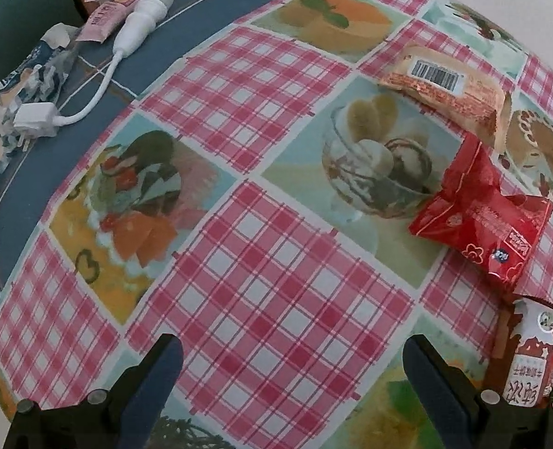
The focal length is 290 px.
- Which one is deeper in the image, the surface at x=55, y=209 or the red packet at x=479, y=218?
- The surface at x=55, y=209.
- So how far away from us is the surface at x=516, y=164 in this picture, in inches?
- 6.3 inches.
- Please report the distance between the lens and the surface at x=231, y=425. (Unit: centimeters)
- 12.6 centimeters.
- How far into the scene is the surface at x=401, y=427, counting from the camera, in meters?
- 0.117 meters.
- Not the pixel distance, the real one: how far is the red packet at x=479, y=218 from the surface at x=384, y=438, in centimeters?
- 12.9 centimeters.
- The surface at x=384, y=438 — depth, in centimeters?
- 11.6 centimeters.
